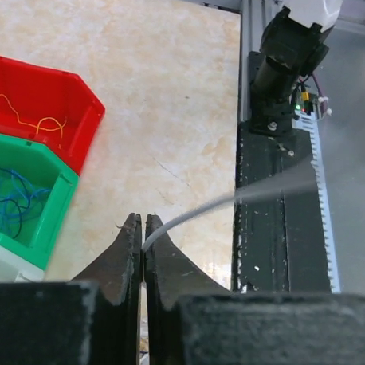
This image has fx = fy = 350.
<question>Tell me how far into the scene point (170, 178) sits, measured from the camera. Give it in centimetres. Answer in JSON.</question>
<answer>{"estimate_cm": 48}</answer>
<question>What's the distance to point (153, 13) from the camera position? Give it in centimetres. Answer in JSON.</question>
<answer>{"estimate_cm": 67}</answer>
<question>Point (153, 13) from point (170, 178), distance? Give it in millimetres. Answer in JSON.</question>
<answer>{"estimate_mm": 386}</answer>
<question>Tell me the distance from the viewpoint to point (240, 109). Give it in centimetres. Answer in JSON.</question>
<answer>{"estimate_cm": 58}</answer>
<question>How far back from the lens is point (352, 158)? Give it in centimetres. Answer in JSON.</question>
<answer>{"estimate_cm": 57}</answer>
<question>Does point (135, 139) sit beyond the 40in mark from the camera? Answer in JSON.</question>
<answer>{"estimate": false}</answer>
